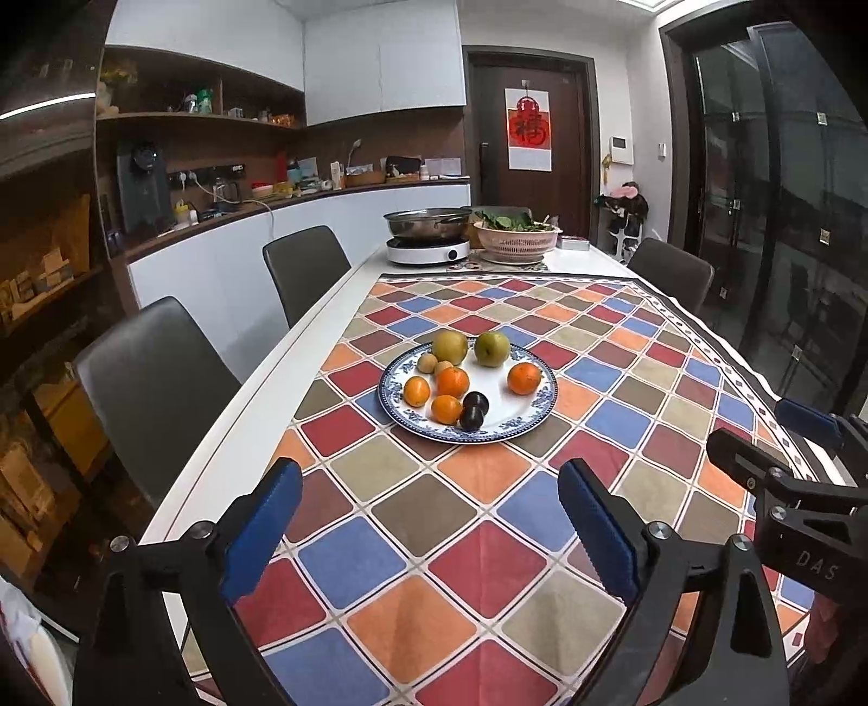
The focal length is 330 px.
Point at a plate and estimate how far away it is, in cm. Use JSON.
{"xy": [514, 415], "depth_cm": 36.4}
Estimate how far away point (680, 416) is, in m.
0.34
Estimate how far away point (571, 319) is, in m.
0.58
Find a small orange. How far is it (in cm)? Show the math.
Location: (522, 378)
Edges: (507, 378), (541, 378)
Size in pixels = 541 - 507 = 34 px
Physical size ≈ 4.1 cm
Distance = focal length · physical size / size in pixels = 330 · 4.1 / 34 = 39.8 cm
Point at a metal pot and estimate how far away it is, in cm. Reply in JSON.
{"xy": [429, 224], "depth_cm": 85.5}
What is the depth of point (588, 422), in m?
0.35
